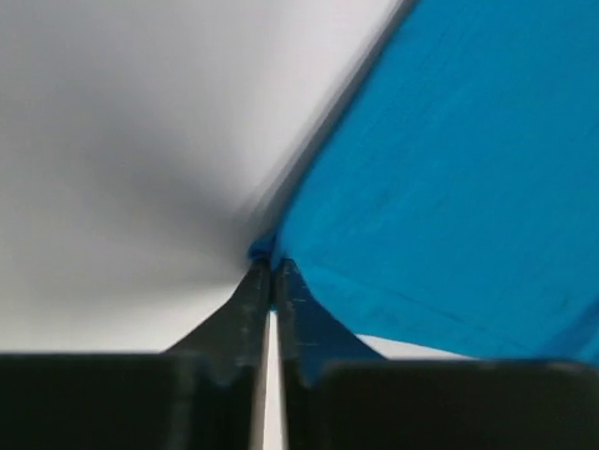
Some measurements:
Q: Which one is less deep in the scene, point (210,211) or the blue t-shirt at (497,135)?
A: Point (210,211)
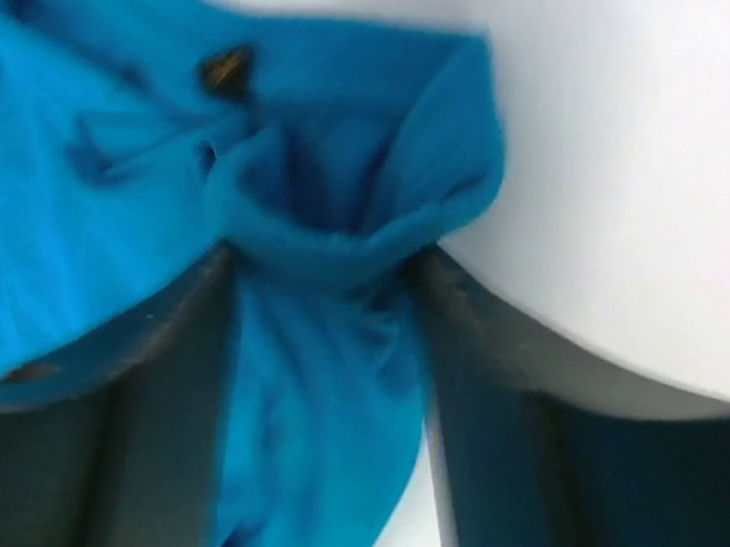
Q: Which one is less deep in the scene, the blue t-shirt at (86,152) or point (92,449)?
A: Point (92,449)
